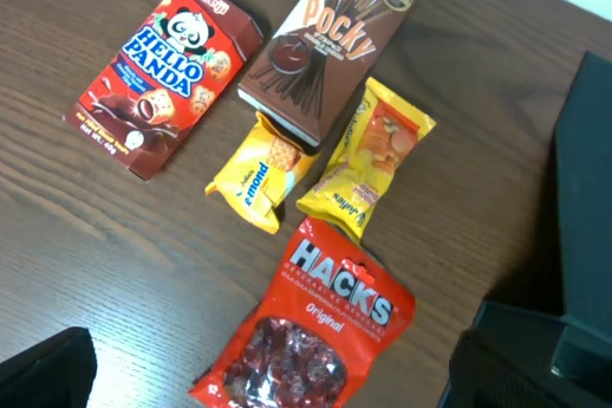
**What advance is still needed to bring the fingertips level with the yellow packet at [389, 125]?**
9 inches.

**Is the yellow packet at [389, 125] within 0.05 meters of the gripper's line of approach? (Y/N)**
N

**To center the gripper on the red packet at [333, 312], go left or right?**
Right for the red packet at [333, 312].

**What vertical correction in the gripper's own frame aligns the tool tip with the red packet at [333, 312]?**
Move 5 inches down.

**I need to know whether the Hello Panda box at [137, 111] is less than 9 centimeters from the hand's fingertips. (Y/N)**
N

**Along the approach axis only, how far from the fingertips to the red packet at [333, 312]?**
The red packet at [333, 312] is 6 inches ahead.

